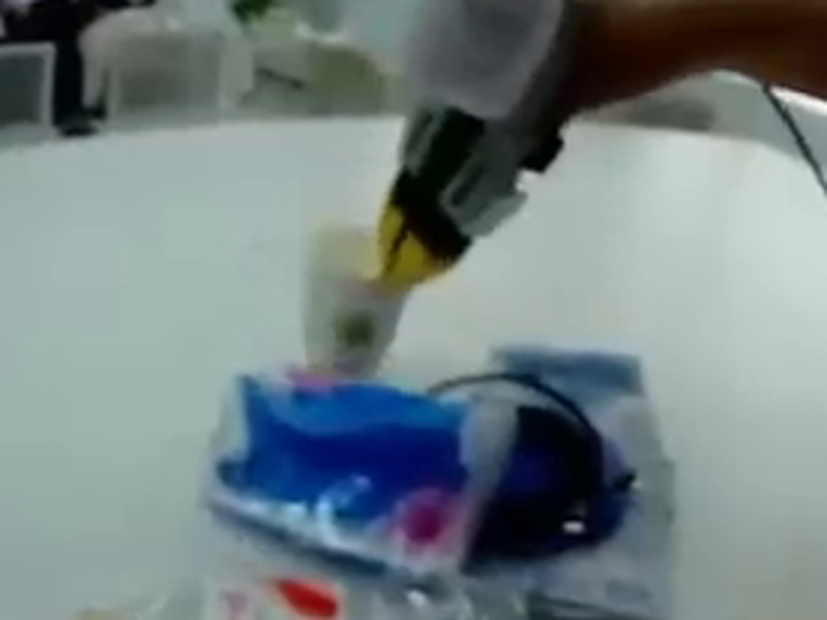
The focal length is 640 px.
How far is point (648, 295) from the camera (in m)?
0.585
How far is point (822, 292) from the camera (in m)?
0.677
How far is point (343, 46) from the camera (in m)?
3.135
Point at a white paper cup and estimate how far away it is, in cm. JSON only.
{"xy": [352, 312], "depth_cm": 35.5}
